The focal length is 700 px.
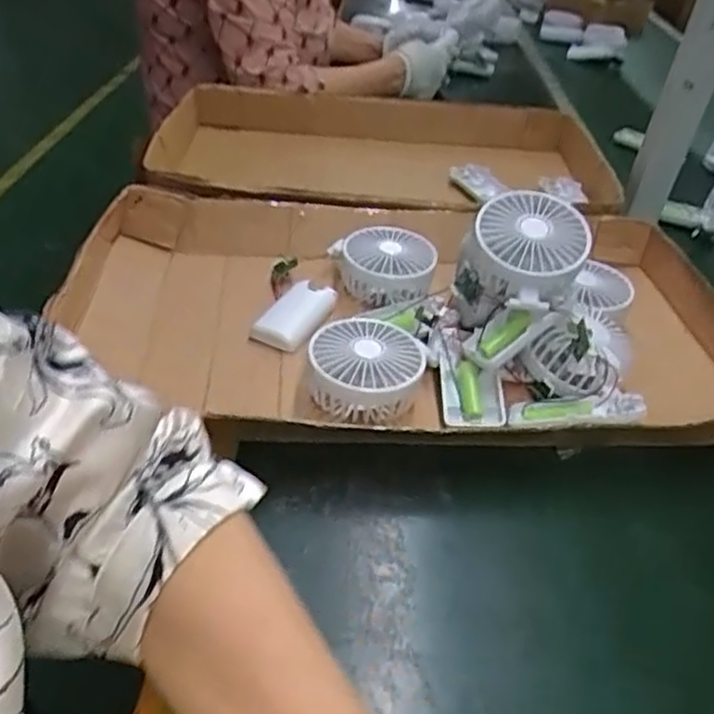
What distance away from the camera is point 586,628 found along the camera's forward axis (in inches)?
16.22

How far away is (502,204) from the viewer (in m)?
0.547

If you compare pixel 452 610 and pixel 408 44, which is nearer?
pixel 452 610

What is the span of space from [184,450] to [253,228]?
0.385 metres

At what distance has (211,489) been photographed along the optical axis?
0.319m

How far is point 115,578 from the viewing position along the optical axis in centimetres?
30.2

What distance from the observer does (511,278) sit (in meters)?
0.535

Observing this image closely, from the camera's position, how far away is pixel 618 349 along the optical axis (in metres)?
0.556

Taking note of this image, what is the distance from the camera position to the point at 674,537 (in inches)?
18.76

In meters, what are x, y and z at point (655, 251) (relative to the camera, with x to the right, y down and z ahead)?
(0.298, -0.105, 0.702)

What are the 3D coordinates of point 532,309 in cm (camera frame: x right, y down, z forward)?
(13.0, -3.5, 51.8)

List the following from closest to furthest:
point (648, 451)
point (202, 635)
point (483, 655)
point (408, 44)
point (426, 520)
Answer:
point (202, 635)
point (483, 655)
point (426, 520)
point (648, 451)
point (408, 44)

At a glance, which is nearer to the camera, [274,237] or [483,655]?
[483,655]

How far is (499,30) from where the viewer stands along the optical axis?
4.667ft

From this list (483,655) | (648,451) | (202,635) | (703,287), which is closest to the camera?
(202,635)

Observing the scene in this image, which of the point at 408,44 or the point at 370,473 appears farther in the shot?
the point at 408,44

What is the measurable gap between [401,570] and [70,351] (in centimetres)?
23.8

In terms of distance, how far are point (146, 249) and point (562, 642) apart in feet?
1.684

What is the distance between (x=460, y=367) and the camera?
0.557m

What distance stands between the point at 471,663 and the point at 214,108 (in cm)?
86.4

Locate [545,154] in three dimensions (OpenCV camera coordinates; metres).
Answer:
(0.264, -0.284, 0.986)

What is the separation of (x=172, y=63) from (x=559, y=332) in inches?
32.62
